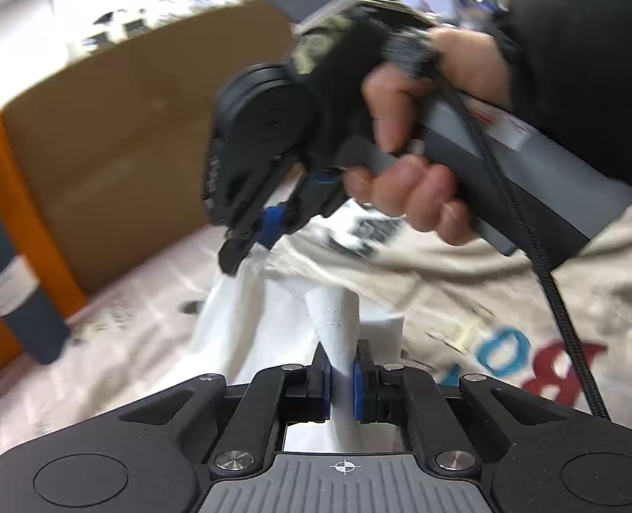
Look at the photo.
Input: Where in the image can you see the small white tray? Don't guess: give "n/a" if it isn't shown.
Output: n/a
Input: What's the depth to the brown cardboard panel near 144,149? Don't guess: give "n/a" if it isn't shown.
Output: 16.9 inches or so.
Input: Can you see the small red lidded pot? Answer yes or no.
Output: No
